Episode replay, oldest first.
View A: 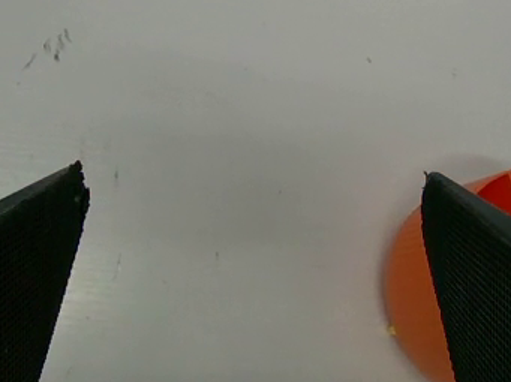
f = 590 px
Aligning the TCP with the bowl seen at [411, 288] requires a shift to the right.
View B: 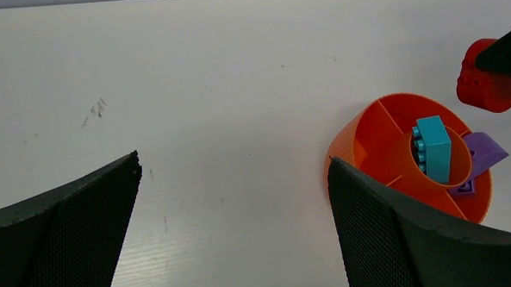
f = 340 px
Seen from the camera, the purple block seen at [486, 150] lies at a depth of 12.4 inches.
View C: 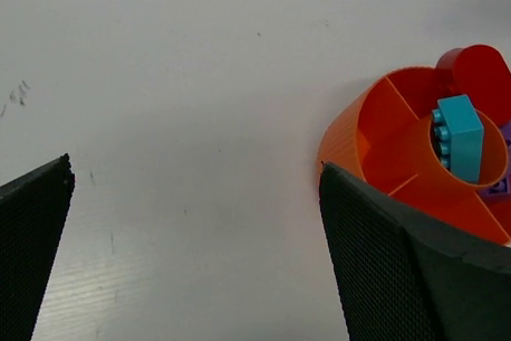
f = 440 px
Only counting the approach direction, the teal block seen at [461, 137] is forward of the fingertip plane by 3.4 inches.
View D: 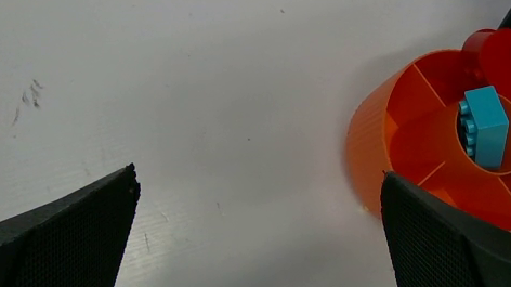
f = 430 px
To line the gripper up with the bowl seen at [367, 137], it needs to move 3.0 inches to the right.
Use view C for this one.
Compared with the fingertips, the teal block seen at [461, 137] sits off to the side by 6.5 inches to the right.
